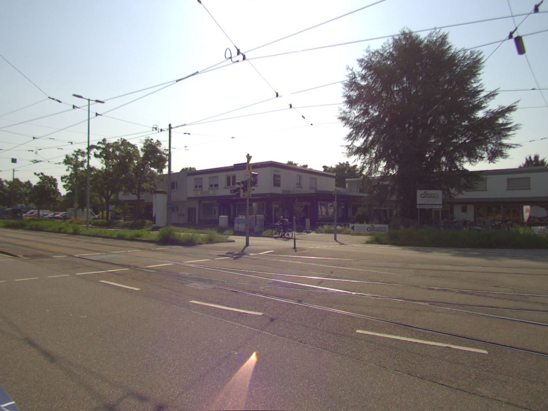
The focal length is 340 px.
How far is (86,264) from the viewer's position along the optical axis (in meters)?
10.2

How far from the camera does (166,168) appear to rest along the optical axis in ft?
138

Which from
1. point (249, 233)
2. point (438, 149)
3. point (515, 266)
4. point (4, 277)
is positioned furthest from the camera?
point (438, 149)

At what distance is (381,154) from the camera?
36.1 metres

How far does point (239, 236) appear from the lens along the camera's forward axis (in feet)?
93.2

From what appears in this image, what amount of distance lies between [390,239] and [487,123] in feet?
45.5

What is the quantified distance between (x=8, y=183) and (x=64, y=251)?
7715 centimetres

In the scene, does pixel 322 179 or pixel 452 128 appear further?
pixel 322 179

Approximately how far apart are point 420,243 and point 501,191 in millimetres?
27479

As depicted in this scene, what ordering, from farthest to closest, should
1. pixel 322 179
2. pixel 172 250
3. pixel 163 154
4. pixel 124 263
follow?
pixel 322 179, pixel 163 154, pixel 172 250, pixel 124 263

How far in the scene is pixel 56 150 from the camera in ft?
88.1

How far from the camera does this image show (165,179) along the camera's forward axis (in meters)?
46.7

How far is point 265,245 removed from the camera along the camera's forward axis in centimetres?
1904

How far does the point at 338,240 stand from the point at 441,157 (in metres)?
13.5

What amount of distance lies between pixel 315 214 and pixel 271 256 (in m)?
24.0

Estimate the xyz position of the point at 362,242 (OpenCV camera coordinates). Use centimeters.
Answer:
(579, 236, 2308)

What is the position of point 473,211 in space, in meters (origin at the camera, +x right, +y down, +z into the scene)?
(25.28, 0.79, 45.32)

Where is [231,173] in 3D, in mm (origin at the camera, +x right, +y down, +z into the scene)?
(-4963, -3565, 39034)

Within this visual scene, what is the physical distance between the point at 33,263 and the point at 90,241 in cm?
1013

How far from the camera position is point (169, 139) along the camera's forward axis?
3520 cm

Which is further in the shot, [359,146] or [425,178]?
[359,146]

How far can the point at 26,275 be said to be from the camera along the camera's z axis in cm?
809

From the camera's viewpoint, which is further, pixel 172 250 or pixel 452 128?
pixel 452 128
